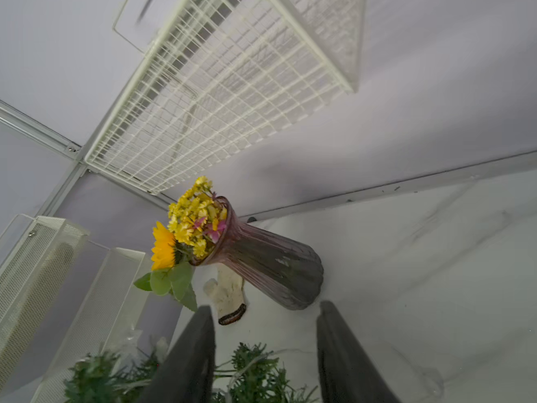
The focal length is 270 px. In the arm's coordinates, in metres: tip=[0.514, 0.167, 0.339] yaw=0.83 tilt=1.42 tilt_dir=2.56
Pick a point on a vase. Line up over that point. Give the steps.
Vase: pixel (274, 261)
Where the gripper would land: below the picture
Gap right in the picture ≈ -0.185 m
Gap up in the picture ≈ 0.192 m
Picture right, in the arm's axes = (cos(yaw), sin(yaw)) = (cos(0.83), sin(0.83)) = (0.675, 0.738)
Picture up, in the arm's axes = (-sin(yaw), cos(yaw)) = (-0.738, 0.675)
Move = gap right · picture right + gap up · picture up = -0.185 · (0.675, 0.738) + 0.192 · (-0.738, 0.675) = (-0.267, -0.007) m
New position = tip + move = (0.514, 0.167) + (-0.267, -0.007) = (0.247, 0.160) m
Length of the move = √((-0.267)² + (-0.007)²) = 0.267 m
Already lined up (within 0.02 m)? 0.267 ≥ 0.02, so no
